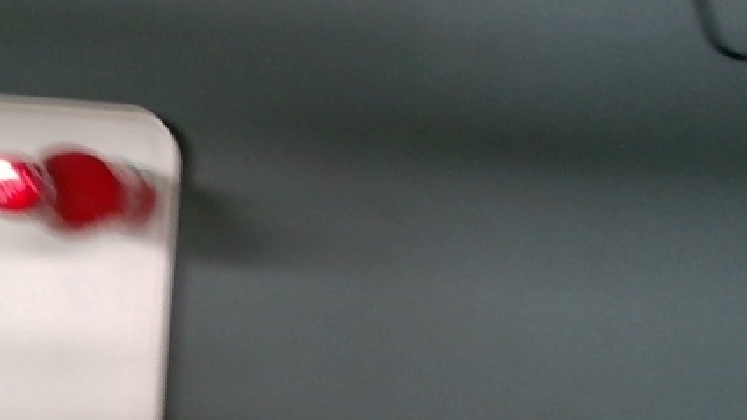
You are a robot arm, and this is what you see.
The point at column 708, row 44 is 0 centimetres above the table.
